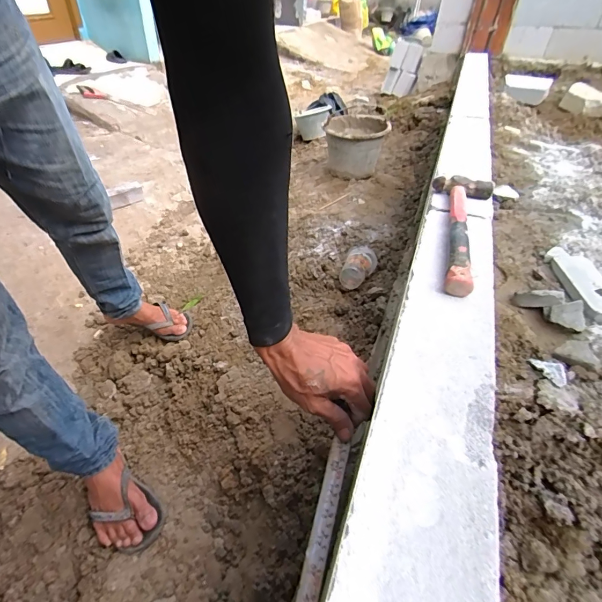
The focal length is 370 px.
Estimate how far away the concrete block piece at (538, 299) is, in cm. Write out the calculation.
Edges: (510, 300), (566, 298)
True size across the view ≈ 11.9 cm
Apparent size = √((566 − 510)² + (300 − 298)²) = 56 px
Depth = focal length × true size / apparent size = 370 × 11.9 / 56 = 78.6 cm
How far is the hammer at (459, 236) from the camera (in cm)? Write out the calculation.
Edges: (469, 178), (445, 293)
True size across the view ≈ 16.8 cm
Apparent size = √((469 − 445)² + (293 − 178)²) = 117 px
Depth = focal length × true size / apparent size = 370 × 16.8 / 117 = 53.1 cm
